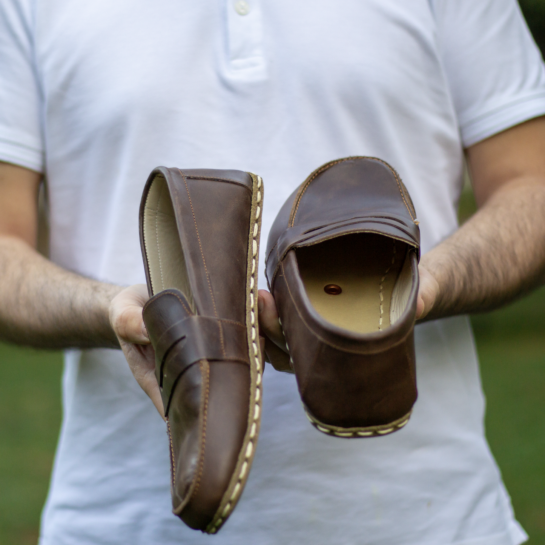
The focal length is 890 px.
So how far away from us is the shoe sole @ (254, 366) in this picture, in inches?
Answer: 25.8
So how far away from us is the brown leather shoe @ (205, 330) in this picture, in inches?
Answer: 25.4
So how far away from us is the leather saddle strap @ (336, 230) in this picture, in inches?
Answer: 27.2
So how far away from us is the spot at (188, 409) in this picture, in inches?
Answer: 24.7
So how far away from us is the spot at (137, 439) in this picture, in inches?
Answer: 31.7
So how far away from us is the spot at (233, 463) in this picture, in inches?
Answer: 23.9
